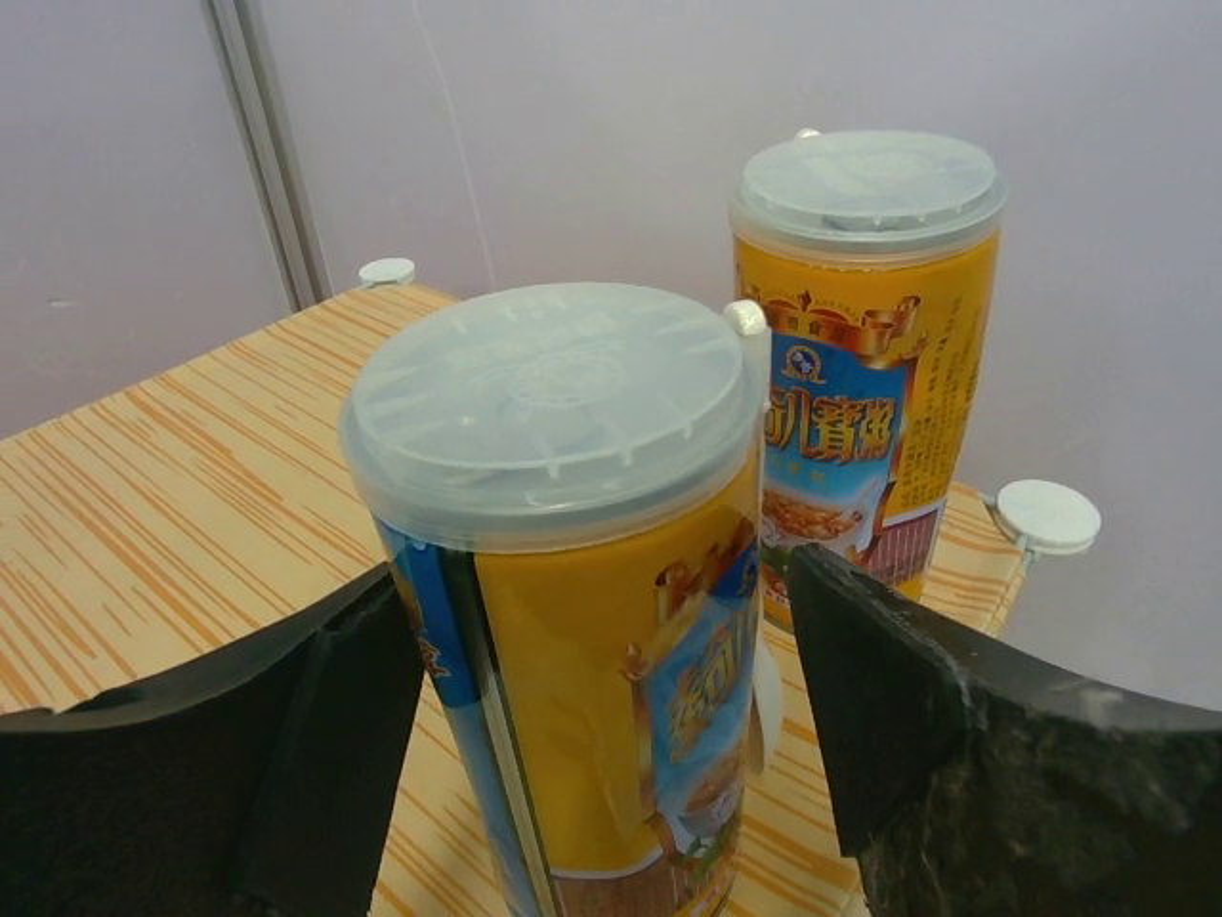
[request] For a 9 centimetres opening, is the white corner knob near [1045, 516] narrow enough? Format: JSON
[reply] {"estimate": true}
